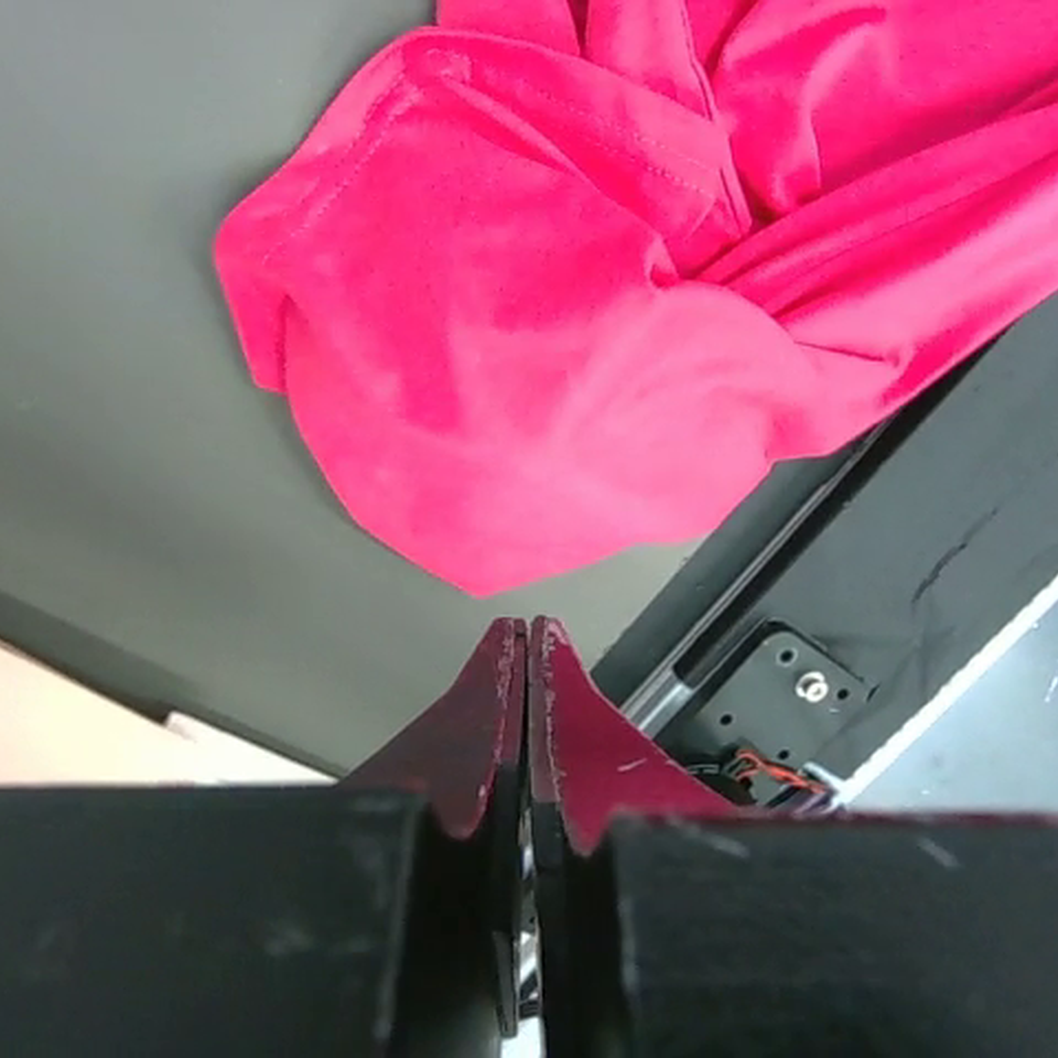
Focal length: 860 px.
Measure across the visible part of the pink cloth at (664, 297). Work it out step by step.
Actual size ~ 28.3 cm
Edges: (228, 297), (1045, 297)
Apparent size = 1045 - 228 = 817 px
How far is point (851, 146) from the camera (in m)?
0.29
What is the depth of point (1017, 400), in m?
0.35
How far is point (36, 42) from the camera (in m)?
0.24
